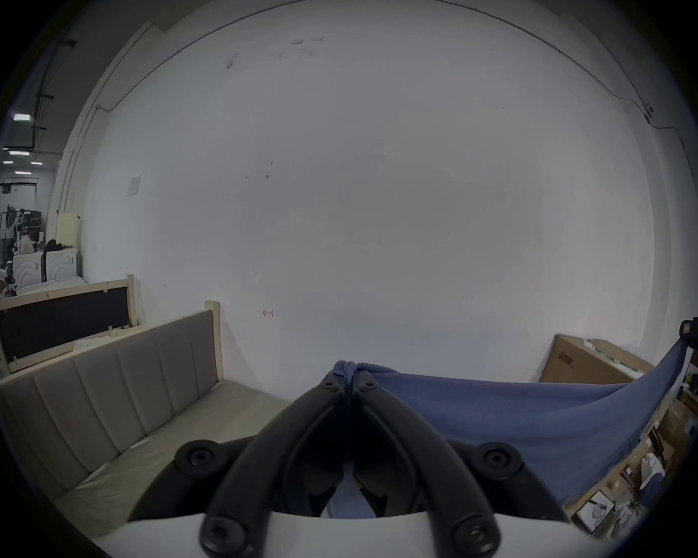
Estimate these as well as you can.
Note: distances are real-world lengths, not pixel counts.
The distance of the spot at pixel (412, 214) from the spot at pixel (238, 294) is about 29 inches.
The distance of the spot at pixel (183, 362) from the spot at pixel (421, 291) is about 36 inches.
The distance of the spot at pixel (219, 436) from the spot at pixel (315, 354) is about 19 inches.
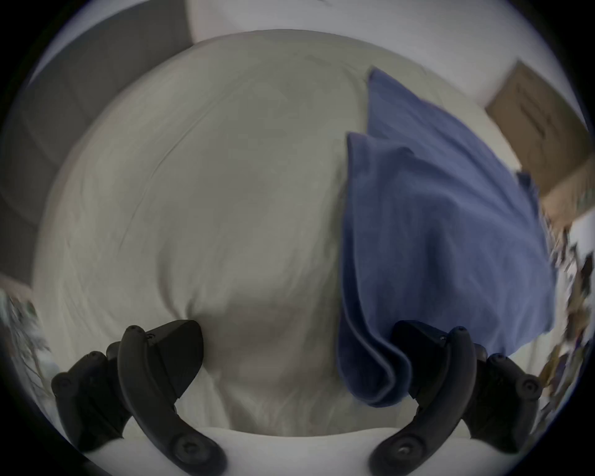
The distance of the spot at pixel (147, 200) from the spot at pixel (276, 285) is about 4 inches.
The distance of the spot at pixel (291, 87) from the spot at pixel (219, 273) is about 6 inches.
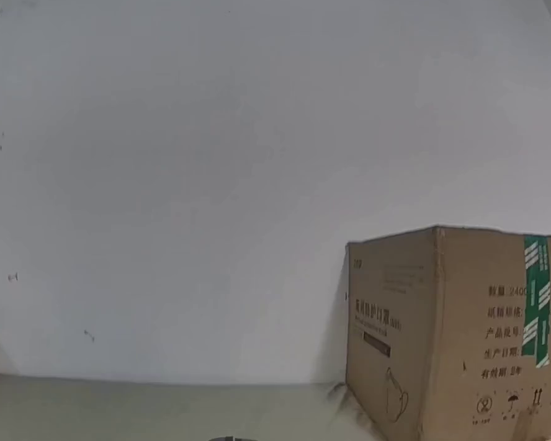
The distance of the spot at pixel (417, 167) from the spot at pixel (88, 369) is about 57 inches.
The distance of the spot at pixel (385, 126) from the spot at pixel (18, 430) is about 61 inches.
